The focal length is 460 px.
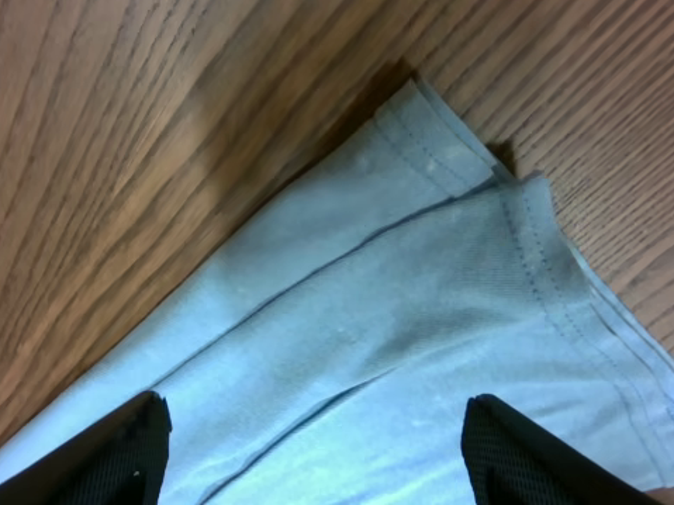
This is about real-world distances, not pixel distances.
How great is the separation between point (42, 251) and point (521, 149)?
0.574 feet

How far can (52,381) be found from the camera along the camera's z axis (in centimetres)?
20.2

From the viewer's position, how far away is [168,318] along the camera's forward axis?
181 millimetres

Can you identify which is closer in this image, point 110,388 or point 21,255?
point 21,255

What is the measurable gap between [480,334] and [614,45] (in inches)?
4.01

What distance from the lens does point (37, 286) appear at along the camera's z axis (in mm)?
175

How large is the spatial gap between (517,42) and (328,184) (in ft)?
0.229

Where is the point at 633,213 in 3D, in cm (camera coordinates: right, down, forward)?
(10.4, -1.4, 16.4)

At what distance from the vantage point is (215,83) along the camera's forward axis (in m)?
0.138

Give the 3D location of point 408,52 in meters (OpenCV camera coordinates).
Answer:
(0.021, -0.059, 0.135)

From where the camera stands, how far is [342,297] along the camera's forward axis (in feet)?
0.583

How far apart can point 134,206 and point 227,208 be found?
3.3 cm

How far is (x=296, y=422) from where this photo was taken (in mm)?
213

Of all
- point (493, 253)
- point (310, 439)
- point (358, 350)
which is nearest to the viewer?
point (493, 253)

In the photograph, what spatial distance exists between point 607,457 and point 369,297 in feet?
0.495

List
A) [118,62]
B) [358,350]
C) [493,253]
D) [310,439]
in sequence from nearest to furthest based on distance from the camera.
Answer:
1. [118,62]
2. [493,253]
3. [358,350]
4. [310,439]

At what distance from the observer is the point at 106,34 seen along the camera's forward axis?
13.0 centimetres

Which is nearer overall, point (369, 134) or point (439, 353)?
point (369, 134)

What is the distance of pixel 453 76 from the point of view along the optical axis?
0.456 feet

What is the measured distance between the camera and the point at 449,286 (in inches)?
6.62

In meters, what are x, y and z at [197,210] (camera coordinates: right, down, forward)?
(-0.049, -0.015, 0.159)

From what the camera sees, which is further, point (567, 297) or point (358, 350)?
point (358, 350)
